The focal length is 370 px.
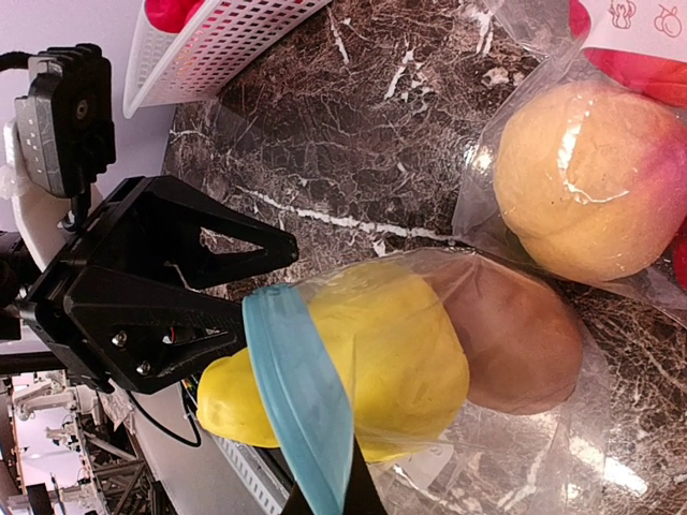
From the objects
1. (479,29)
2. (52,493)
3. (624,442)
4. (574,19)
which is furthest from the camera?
(52,493)

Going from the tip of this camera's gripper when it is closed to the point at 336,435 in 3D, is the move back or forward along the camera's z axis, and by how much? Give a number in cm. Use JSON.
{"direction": "back", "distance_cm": 1.9}

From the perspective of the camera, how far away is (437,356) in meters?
0.096

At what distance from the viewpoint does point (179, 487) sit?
0.551m

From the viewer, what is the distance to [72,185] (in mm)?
110

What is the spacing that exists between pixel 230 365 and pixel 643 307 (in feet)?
0.574

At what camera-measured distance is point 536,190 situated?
104mm

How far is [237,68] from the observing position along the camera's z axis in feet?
1.141

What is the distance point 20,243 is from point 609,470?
13.21 inches

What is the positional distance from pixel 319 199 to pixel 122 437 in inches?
160.08

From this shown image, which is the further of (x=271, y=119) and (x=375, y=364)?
(x=271, y=119)

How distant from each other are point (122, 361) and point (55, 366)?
68.0 centimetres

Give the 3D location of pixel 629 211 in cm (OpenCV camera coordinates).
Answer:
(8.7, -1.4, 8.3)

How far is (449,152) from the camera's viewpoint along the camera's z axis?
201 millimetres

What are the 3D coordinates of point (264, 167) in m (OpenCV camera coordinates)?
(-0.064, -0.084, 0.331)

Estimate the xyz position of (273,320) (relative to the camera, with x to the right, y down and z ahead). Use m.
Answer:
(-0.015, 0.015, 0.089)

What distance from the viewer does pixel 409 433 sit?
94 mm

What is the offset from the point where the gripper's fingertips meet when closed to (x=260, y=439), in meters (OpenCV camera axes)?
(-0.021, -0.001, 0.001)

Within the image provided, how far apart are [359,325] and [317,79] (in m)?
0.249

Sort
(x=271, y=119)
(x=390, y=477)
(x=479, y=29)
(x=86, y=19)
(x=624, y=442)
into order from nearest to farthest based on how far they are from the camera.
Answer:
(x=624, y=442), (x=479, y=29), (x=390, y=477), (x=271, y=119), (x=86, y=19)

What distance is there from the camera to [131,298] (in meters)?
0.118

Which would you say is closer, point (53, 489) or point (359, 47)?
point (359, 47)

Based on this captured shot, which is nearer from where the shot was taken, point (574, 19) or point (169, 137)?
point (574, 19)

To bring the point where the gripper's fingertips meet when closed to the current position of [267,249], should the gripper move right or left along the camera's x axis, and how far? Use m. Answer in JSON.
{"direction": "left", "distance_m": 0.031}

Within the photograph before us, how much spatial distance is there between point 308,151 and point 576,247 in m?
0.227

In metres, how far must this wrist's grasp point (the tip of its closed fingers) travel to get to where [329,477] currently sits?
0.028

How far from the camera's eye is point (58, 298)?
0.386ft
